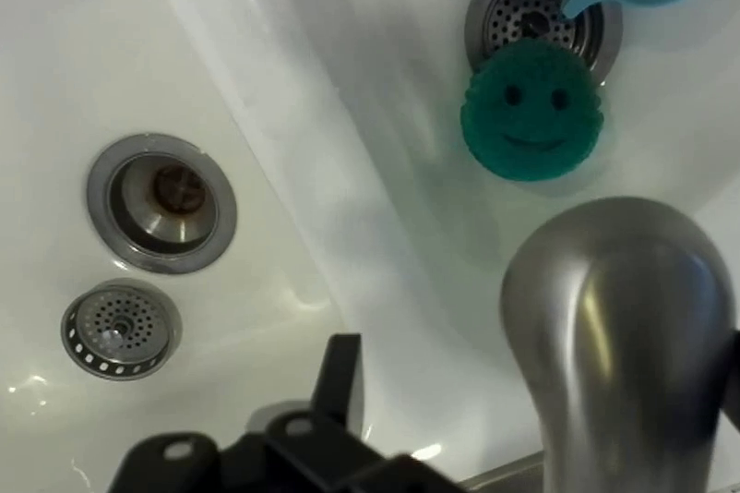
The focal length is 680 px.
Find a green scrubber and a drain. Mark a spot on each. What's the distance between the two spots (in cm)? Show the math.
Green scrubber: at (530, 107), depth ≈ 47.5 cm
Drain: at (513, 12), depth ≈ 48.1 cm
Offset in the image plane ≈ 7.0 cm
Depth offset = 48.1 - 47.5 = 0.6 cm
Total distance = √(offset in the image plane² + depth offset²) = √(7.0² + 0.6²) = 7.0 cm
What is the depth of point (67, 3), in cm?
46.1
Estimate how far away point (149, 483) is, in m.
0.100
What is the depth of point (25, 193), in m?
0.514
